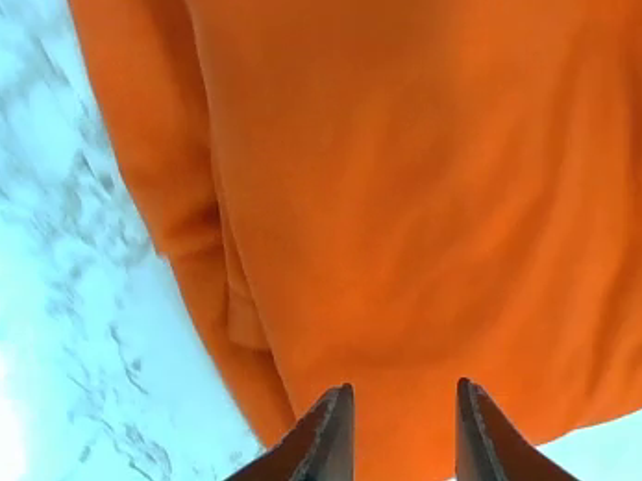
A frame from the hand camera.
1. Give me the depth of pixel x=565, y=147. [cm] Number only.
22.7
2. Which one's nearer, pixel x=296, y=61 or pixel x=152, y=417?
pixel x=296, y=61
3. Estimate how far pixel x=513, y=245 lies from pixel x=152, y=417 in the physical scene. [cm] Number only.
12.6
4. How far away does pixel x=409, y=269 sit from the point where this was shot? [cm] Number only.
21.2
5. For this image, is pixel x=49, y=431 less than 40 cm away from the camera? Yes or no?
Yes.
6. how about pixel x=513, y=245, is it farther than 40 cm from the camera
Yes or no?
No.
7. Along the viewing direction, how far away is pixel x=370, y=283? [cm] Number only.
21.1
